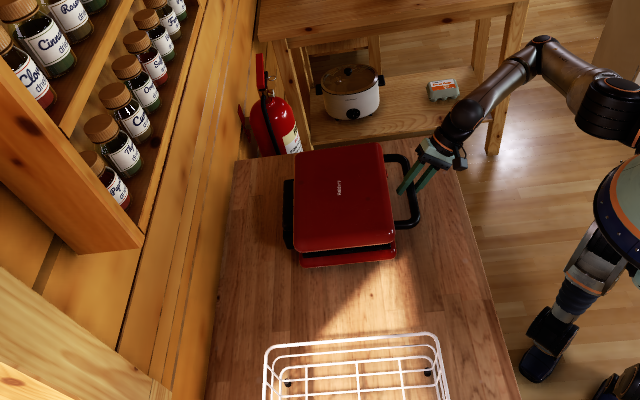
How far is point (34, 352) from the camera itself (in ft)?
1.607

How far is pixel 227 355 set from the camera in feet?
3.270

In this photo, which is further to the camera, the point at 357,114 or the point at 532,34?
the point at 532,34

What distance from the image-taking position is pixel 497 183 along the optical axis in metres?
2.305

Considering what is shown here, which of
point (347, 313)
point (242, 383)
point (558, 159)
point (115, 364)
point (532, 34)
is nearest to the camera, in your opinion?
point (115, 364)

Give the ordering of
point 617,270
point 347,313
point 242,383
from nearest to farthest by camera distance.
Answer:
point 242,383
point 347,313
point 617,270

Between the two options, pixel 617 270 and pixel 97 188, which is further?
pixel 617 270

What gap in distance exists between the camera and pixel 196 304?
3.192 feet

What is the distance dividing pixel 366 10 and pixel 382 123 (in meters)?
0.665

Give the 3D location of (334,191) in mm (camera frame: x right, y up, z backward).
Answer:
(34, 20, -1083)

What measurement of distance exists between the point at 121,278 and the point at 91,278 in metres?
0.075

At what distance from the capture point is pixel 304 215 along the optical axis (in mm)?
1052

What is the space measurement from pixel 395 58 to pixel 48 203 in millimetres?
2864

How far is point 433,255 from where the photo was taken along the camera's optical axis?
1072mm

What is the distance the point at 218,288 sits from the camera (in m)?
1.107

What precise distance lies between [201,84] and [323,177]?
39.6 centimetres

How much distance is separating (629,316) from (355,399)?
1457 mm

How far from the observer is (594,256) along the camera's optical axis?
1263 mm

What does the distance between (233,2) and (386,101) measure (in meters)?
1.077

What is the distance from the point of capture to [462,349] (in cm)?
92.7

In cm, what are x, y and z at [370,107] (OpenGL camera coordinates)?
(25.8, 47.2, -234.6)

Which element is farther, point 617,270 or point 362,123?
point 362,123

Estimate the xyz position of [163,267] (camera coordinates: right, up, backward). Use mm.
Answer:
(-287, -124, -842)
